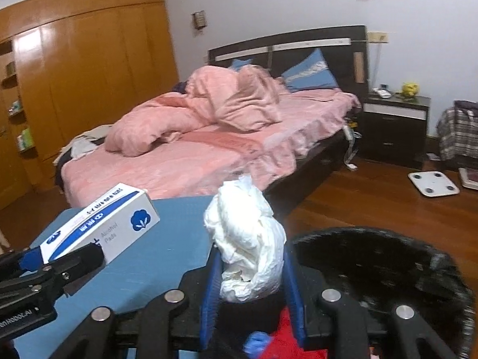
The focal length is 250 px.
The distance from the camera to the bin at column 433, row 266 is 255 mm.
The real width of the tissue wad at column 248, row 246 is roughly 32 mm.
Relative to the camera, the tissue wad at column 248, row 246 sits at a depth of 102 mm.
